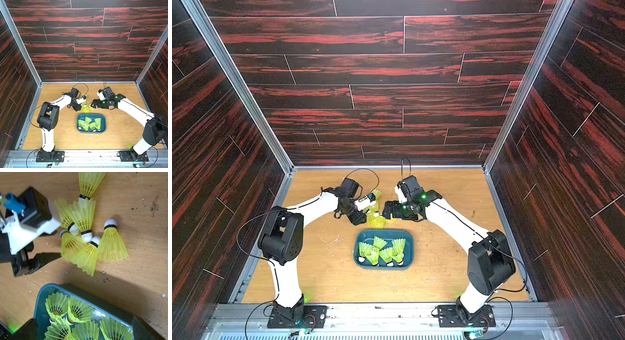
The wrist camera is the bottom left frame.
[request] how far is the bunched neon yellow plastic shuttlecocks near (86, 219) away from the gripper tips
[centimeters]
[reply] The straight-line distance between the gripper tips and the bunched neon yellow plastic shuttlecocks near (86, 219) is 19.6 centimeters.
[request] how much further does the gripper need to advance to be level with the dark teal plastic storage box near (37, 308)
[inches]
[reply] Along the tool axis, the dark teal plastic storage box near (37, 308) sits beyond the tool tip by 4.7 inches.
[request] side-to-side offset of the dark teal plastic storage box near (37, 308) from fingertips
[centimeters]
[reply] The off-center distance of the dark teal plastic storage box near (37, 308) from the gripper centerline is 10.6 centimeters to the left.
